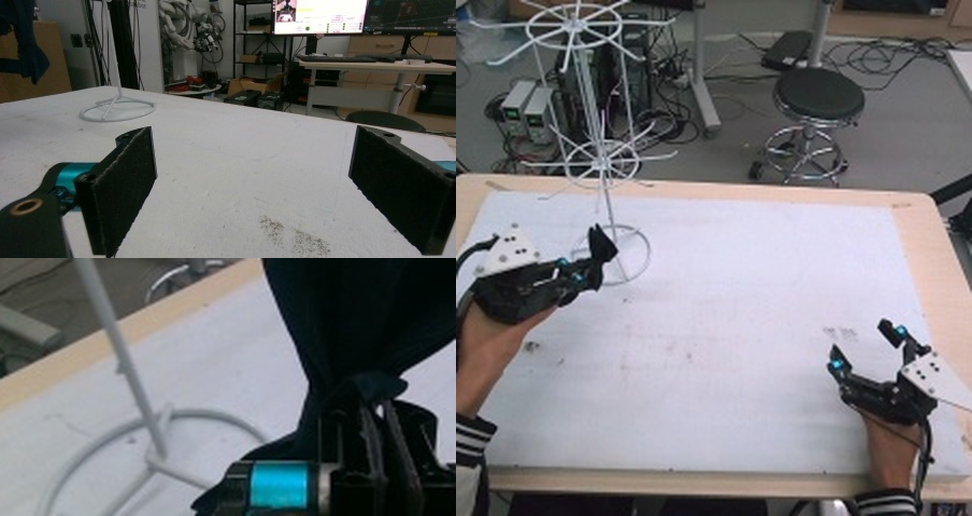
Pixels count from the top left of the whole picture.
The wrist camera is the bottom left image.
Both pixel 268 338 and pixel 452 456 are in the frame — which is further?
pixel 268 338

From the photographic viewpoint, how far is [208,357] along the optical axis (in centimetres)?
39.0

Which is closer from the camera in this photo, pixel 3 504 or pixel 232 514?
pixel 232 514

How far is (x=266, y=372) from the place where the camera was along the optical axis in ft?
1.197

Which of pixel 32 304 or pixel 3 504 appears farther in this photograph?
pixel 32 304

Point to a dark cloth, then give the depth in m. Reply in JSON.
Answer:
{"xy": [380, 288], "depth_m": 0.095}

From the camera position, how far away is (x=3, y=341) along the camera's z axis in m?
1.758

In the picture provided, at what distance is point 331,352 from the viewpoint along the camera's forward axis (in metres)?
0.103

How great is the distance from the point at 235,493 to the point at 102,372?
32.9 cm

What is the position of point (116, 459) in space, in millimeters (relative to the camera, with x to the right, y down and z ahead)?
(-65, 44, 332)

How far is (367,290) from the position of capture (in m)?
0.096

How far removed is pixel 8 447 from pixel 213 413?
131mm

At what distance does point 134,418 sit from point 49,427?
0.057m

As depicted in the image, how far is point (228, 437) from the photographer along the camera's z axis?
32.6 centimetres

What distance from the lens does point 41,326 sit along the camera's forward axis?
5.499 feet

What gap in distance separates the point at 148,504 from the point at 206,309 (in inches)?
7.52

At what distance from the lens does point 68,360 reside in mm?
449

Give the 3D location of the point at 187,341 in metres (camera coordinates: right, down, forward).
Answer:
(-0.029, -0.034, 0.411)
